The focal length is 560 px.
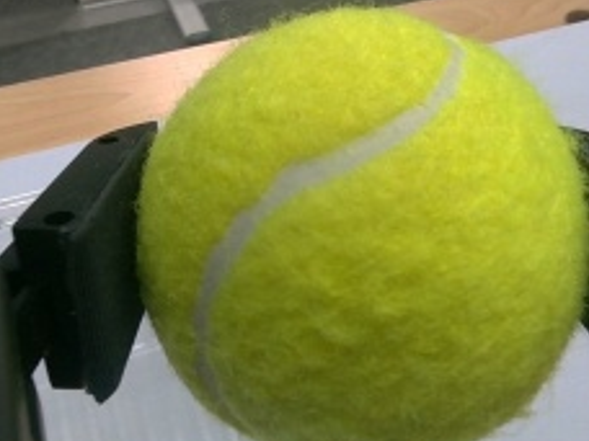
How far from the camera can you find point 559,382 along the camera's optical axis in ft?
0.816

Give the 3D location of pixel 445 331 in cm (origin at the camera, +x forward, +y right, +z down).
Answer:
(6.6, 1.8, 1.3)

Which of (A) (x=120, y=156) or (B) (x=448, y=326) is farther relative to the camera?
(A) (x=120, y=156)

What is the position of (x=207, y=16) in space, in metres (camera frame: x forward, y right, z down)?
(1.662, -0.256, -0.607)

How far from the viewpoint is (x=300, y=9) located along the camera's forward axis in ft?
5.666

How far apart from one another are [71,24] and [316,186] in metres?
1.744

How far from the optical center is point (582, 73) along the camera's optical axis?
0.402 m

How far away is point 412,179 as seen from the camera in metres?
0.065

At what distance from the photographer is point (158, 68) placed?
1.388 feet

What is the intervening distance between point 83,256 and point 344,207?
0.037 m

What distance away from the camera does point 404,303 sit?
6.5 centimetres

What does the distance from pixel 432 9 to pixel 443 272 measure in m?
0.484

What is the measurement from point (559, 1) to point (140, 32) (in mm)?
1320

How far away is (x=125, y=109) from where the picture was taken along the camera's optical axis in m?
0.392

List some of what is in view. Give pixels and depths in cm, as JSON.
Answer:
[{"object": "held ball", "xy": [365, 238], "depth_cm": 6.5}]

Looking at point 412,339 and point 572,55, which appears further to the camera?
point 572,55

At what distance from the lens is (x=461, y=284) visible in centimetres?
6.5

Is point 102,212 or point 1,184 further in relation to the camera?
point 1,184
